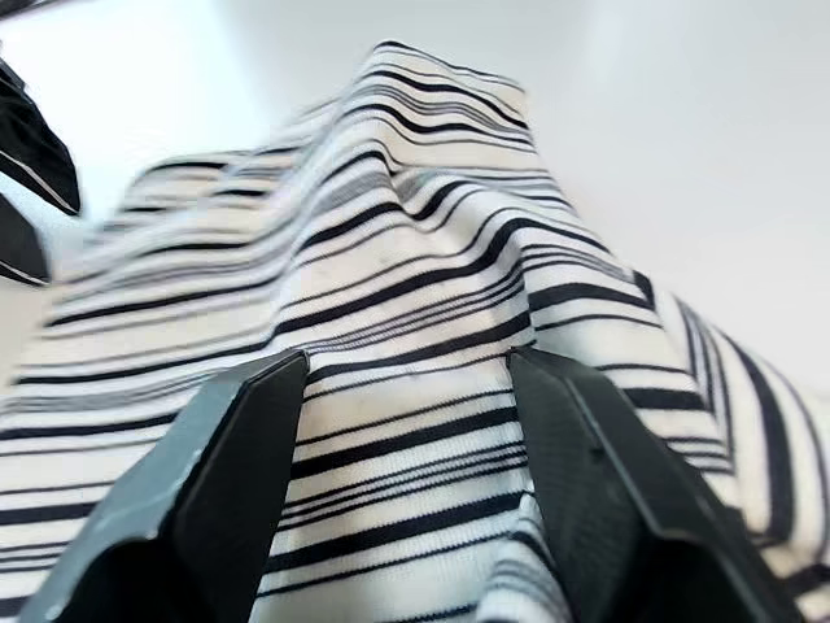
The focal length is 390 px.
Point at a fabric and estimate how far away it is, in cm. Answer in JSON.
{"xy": [402, 240], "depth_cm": 11.8}
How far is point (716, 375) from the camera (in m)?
0.088
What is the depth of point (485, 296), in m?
0.109
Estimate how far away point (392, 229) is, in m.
0.119
